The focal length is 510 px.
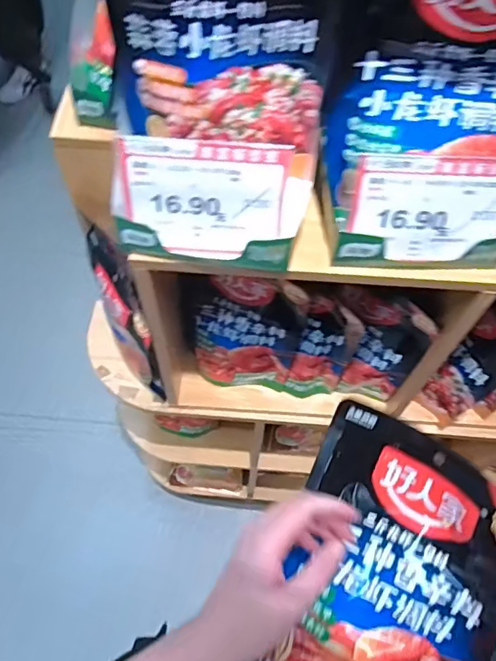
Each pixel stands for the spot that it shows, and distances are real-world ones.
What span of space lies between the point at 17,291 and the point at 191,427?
140.0 cm

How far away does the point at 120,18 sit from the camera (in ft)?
1.330

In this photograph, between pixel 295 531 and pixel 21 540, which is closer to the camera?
pixel 295 531

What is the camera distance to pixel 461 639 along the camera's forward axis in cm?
39.3

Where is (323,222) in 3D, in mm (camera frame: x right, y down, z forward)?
(75, -108, 507)

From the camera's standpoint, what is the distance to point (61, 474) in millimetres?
1689

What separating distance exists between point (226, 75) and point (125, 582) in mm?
1577

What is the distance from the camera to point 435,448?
0.408 metres

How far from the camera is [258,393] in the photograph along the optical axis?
827 millimetres

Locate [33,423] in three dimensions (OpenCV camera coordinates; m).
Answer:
(-0.712, 0.310, 1.686)

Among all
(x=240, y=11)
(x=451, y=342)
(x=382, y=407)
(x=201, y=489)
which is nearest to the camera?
(x=240, y=11)

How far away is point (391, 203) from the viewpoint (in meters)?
0.445

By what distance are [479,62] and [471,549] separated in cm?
36.9

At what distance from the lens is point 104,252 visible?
64.8 cm

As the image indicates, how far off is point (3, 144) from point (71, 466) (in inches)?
66.15

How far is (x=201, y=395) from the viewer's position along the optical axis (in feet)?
2.712

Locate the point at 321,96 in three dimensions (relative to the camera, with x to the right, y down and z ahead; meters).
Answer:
(0.067, -0.212, 0.460)

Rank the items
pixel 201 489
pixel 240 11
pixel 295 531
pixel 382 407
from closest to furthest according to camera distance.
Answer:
pixel 295 531 → pixel 240 11 → pixel 382 407 → pixel 201 489

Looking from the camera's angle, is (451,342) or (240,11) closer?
(240,11)

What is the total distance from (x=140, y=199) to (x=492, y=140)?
30.0cm

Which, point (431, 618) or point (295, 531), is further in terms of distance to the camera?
point (431, 618)

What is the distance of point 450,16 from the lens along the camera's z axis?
0.346 metres

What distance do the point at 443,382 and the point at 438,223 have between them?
0.350 metres
